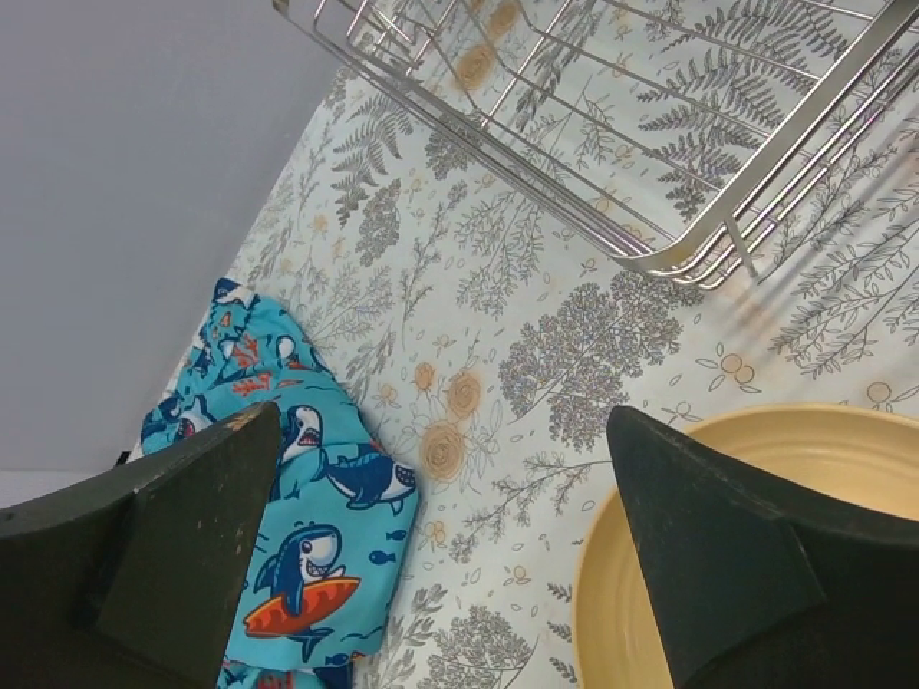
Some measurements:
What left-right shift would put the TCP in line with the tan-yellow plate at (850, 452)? Right by 16.4 cm.
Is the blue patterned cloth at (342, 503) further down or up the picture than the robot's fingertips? Down.
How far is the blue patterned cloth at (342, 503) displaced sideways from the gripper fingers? Left by 6.8 cm.
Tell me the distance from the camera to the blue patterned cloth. 36.9 cm.
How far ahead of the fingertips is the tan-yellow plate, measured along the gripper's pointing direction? 3.1 cm.
